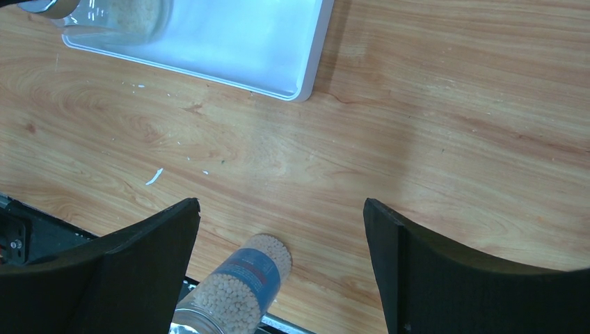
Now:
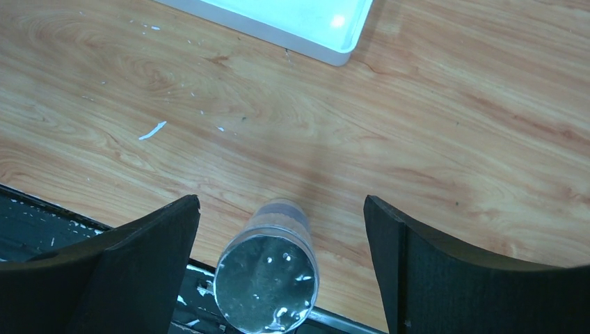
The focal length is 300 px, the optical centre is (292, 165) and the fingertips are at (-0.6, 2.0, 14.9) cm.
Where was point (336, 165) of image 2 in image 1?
[311, 201]
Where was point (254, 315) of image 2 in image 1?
out of view
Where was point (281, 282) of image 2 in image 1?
out of view
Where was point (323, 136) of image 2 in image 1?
[295, 173]
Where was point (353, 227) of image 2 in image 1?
[334, 261]
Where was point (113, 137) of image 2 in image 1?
[128, 184]
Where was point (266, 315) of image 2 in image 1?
out of view
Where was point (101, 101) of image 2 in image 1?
[115, 155]
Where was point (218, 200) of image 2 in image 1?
[212, 234]
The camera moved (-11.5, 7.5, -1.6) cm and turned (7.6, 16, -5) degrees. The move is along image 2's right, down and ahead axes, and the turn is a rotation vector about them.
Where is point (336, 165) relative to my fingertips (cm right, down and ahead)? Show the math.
Match in image 1: (311, 201)
Lens distortion: small
Without the rotation = (311, 201) rotated by (-7.6, -16, 5) degrees = (220, 242)
Parallax in x = 220 - 336 = -116 px
Pixels from centre = 220 - 292 = -72 px
Depth = (focal length × move right - pixels from centre × move ahead) / parallax = (300 × (-11.5) - (-72) × (-1.6)) / (-116) = (-3450 - 115.2) / (-116) = -3565.2 / (-116) = 30.7 cm
Right of the camera = (x - centre x) × depth / focal length = (336 - 292) × 30.7 / 300 = 4.5 cm
Down from the camera = (y - centre y) × depth / focal length = (165 - 165) × 30.7 / 300 = 0.0 cm
From the fingertips = (right, down, depth) - fingertips = (4.5, 0.0, 30.7) - (-0.6, 2.0, 14.9) = (5.1, -2.0, 15.8) cm
Between the fingers? no
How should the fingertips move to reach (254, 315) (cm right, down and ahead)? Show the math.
Match in image 1: out of view, so can't triangulate
Estimated depth ≈ 15.8 cm
Right of the camera = (x - centre x) × depth / focal length = (254 - 292) × 15.8 / 300 = -2.0 cm
Down from the camera = (y - centre y) × depth / focal length = (315 - 165) × 15.8 / 300 = 7.9 cm
From the fingertips = (right, down, depth) - fingertips = (-2.0, 7.9, 15.8) - (-0.6, 2.0, 14.9) = (-1.4, 5.9, 0.9) cm
Between the fingers? no
